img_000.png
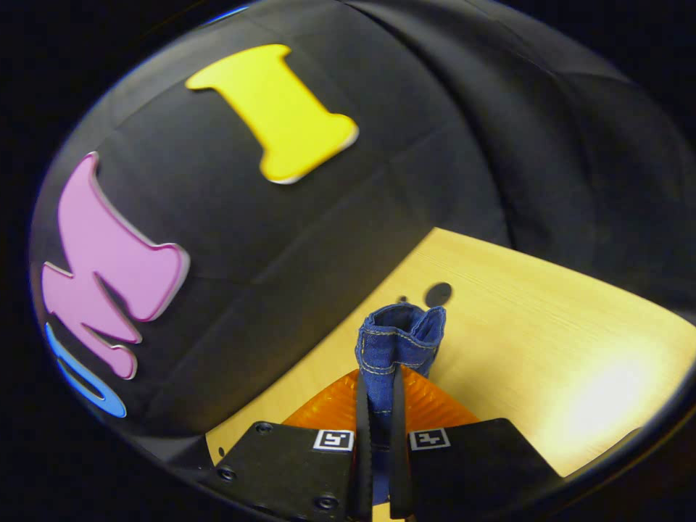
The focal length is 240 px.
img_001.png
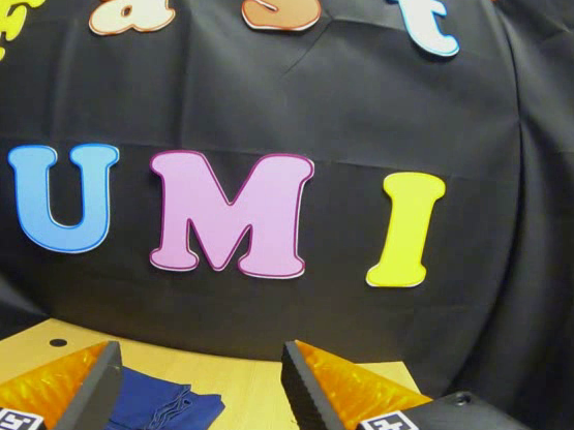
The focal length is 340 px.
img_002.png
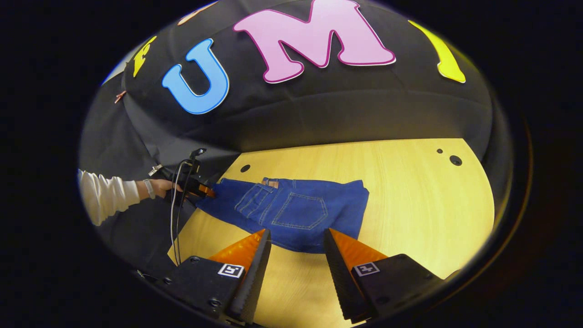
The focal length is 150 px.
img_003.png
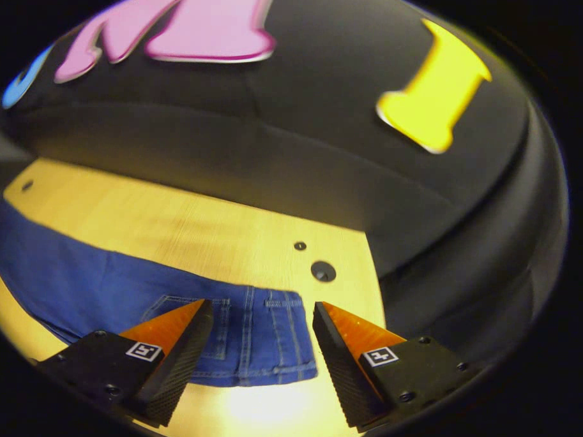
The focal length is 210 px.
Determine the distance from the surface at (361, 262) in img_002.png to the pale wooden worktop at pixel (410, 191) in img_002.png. Measured in 3D, the distance from the surface at (361, 262) in img_002.png to the pale wooden worktop at pixel (410, 191) in img_002.png is 0.352 m.
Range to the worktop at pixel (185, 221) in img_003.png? Relative to the camera, the worktop at pixel (185, 221) in img_003.png sits at a depth of 0.308 m.
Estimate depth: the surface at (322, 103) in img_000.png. The camera depth at the surface at (322, 103) in img_000.png is 0.284 m.
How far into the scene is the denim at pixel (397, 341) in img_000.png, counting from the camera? The depth of the denim at pixel (397, 341) in img_000.png is 0.115 m.
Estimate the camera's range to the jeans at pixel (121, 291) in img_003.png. The z-distance from the camera to the jeans at pixel (121, 291) in img_003.png is 0.181 m.
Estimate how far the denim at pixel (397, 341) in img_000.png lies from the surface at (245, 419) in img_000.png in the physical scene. Measured point to point, the surface at (245, 419) in img_000.png and the denim at pixel (397, 341) in img_000.png are 0.601 m apart.
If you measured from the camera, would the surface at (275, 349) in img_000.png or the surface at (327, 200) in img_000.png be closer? In the depth comparison of the surface at (275, 349) in img_000.png and the surface at (327, 200) in img_000.png, the closer one is the surface at (327, 200) in img_000.png.
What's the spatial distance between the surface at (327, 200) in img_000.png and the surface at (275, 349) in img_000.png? The segment joining the surface at (327, 200) in img_000.png and the surface at (275, 349) in img_000.png has a length of 0.344 m.
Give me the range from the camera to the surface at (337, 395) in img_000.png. The distance between the lens and the surface at (337, 395) in img_000.png is 0.096 m.
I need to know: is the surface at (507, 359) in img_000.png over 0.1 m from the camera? Yep
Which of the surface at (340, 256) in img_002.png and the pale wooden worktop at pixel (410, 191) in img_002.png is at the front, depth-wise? Of the surface at (340, 256) in img_002.png and the pale wooden worktop at pixel (410, 191) in img_002.png, the one in front from the camera's view is the surface at (340, 256) in img_002.png.
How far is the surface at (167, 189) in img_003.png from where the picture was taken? The range from the camera to the surface at (167, 189) in img_003.png is 0.339 m.
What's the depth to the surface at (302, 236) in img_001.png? Looking through the camera, the surface at (302, 236) in img_001.png is about 0.770 m away.
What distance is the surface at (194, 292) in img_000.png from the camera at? The surface at (194, 292) in img_000.png sits 0.297 m from the camera.
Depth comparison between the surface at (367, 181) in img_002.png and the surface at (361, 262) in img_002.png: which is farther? Of the surface at (367, 181) in img_002.png and the surface at (361, 262) in img_002.png, the one farther from the camera is the surface at (367, 181) in img_002.png.
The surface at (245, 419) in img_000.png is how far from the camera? Along the camera's viewing axis, the surface at (245, 419) in img_000.png is 0.424 m out.
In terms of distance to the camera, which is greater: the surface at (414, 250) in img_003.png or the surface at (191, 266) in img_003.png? As for the surface at (414, 250) in img_003.png and the surface at (191, 266) in img_003.png, the farther away is the surface at (414, 250) in img_003.png.
